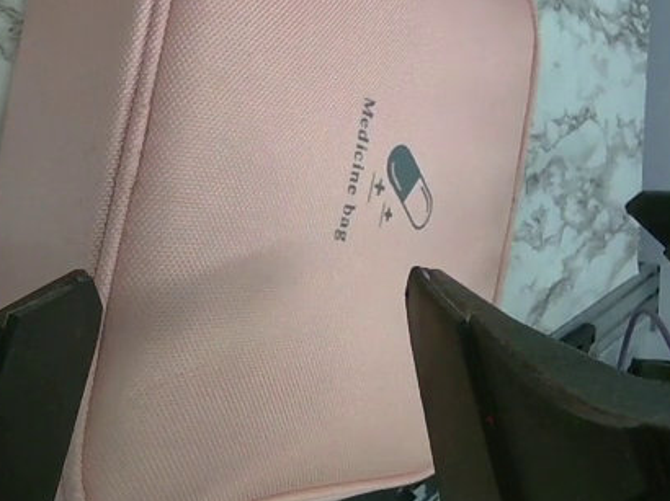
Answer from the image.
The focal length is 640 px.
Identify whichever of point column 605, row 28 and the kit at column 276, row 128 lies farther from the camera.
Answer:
Point column 605, row 28.
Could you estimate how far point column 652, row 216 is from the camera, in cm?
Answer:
About 33.4 centimetres.
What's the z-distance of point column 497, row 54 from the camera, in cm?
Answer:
About 29.3 centimetres.
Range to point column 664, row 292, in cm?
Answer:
About 86.2 centimetres.
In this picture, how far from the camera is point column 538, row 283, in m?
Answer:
About 0.610 metres.
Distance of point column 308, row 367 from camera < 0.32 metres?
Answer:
Yes.
